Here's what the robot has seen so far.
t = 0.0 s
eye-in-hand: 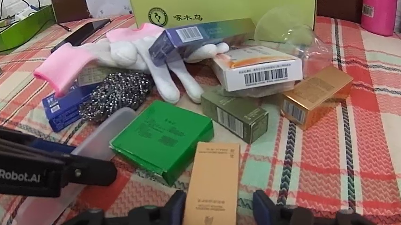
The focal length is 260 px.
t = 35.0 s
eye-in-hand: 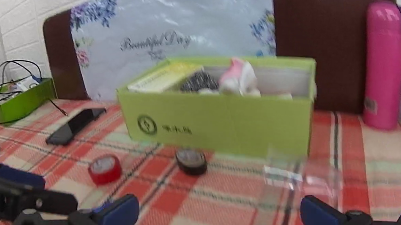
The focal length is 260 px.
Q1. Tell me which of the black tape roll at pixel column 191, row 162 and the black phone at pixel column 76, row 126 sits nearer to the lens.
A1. the black tape roll

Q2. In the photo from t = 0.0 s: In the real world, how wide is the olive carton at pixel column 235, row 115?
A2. roughly 0.029 m

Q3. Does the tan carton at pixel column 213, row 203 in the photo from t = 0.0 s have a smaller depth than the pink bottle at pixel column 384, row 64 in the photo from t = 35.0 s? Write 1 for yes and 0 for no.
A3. 1

